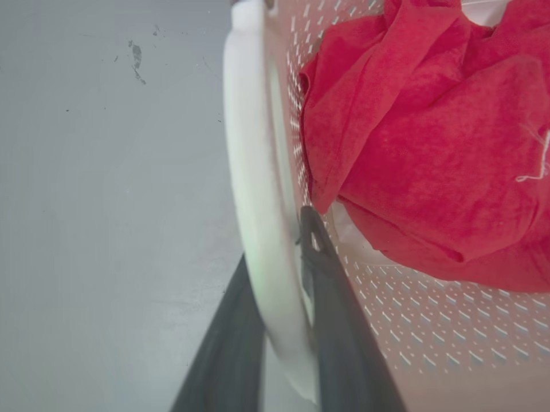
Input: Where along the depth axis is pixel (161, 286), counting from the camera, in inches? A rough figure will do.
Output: About 11 in.
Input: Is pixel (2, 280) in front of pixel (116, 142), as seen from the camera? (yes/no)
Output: No.
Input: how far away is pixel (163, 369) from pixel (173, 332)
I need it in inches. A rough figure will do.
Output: About 2 in.
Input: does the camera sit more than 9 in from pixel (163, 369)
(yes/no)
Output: Yes.
